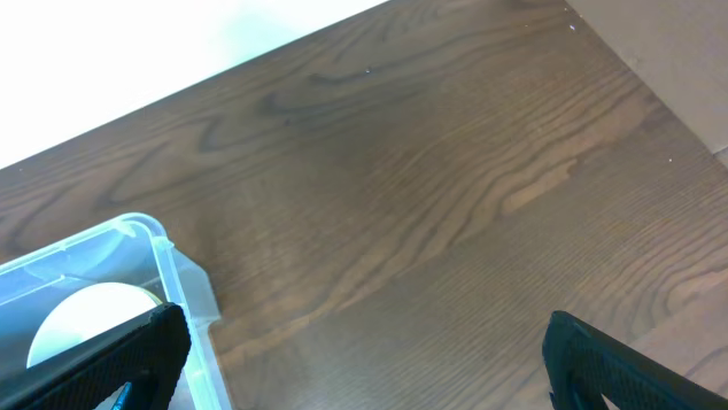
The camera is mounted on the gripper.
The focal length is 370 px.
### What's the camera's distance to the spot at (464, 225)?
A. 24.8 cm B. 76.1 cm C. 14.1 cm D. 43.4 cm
D

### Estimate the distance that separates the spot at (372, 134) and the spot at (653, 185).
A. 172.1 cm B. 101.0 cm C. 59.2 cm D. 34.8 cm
D

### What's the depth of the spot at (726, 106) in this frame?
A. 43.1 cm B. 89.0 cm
A

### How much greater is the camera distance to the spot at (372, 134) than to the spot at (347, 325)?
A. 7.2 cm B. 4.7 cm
A

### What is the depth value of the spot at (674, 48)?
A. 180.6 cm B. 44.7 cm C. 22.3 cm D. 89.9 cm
B

